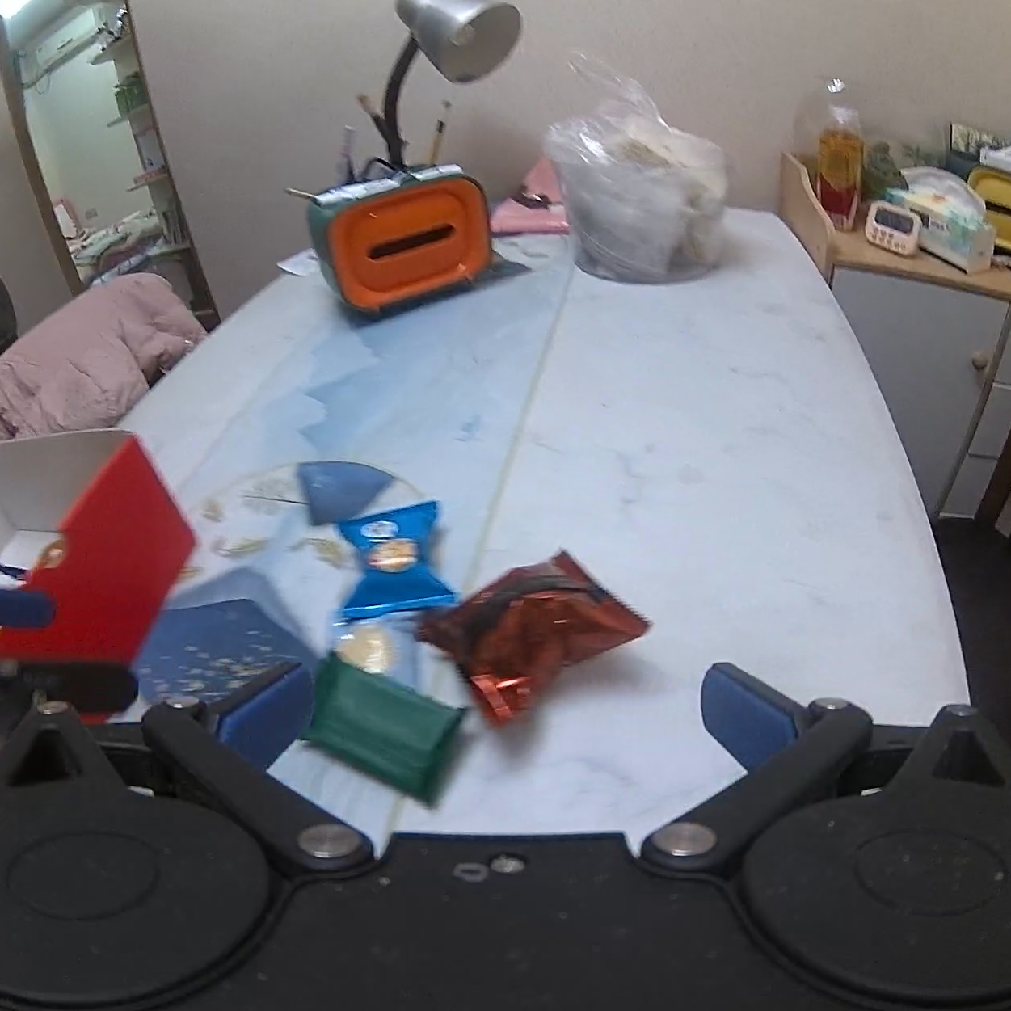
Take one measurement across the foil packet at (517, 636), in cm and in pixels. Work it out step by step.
True size ≈ 8.0 cm
Opposite edges: (461, 673), (599, 584)
Apparent size = √((599 − 461)² + (673 − 584)²) = 164 px
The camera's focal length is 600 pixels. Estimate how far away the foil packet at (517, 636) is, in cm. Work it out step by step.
Distance = focal length × true size ÷ apparent size = 600 × 8.0 ÷ 164 = 29.3 cm
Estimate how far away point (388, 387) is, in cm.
54.0
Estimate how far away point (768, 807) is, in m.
0.061
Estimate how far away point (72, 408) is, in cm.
86.1
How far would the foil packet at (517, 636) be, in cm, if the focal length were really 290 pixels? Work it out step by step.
Distance = focal length × true size ÷ apparent size = 290 × 8.0 ÷ 164 = 14.1 cm
